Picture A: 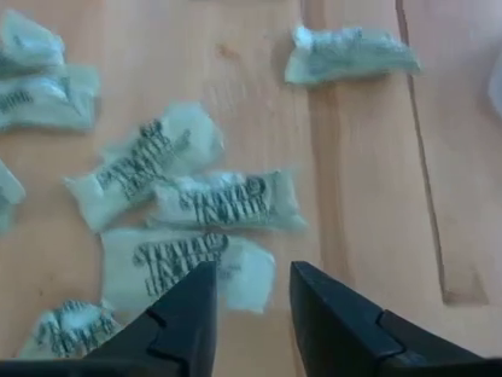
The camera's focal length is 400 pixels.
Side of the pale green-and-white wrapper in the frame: left.
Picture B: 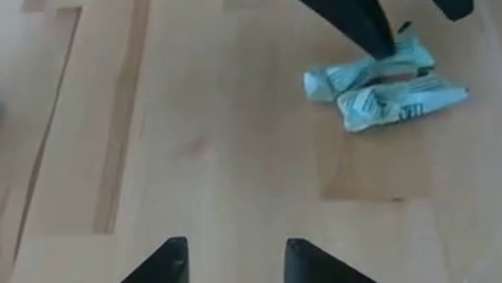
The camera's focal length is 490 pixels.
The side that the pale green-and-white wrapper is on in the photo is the right.
